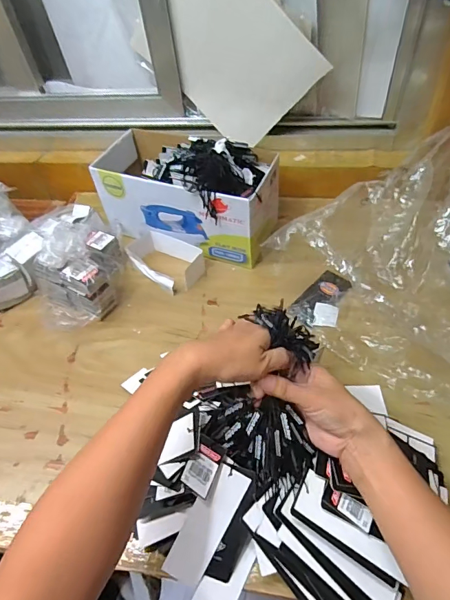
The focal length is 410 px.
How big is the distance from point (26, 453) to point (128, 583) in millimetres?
751

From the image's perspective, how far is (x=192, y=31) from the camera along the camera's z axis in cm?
64.0

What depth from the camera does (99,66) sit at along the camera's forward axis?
73.7 cm

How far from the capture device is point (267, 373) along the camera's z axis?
0.360 metres

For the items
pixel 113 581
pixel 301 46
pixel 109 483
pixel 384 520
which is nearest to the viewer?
pixel 109 483

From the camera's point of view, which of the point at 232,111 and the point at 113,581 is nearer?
the point at 232,111

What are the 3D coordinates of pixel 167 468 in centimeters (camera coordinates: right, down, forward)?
(-5.8, 16.9, 40.9)

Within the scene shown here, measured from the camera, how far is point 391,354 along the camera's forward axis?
20.46 inches

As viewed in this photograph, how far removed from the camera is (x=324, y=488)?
36.6 cm

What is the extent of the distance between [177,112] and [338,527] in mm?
692

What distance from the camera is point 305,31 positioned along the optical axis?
0.591 m

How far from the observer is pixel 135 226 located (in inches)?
27.18

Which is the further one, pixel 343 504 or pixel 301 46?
pixel 301 46

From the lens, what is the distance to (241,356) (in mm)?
342

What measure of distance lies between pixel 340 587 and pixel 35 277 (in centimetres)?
53.4

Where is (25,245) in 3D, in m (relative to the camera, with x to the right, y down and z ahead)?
(-0.302, -0.082, 0.617)

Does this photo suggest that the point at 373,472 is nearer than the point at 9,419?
Yes

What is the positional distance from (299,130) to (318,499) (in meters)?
0.621

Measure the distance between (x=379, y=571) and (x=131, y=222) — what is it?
0.578 metres

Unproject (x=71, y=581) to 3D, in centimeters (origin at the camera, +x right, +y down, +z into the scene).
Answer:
(-9.6, 17.7, 25.6)

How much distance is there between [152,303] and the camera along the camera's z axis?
2.061ft

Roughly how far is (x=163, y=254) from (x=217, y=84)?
0.301m

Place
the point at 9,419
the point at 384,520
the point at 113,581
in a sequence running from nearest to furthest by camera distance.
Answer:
the point at 384,520, the point at 9,419, the point at 113,581
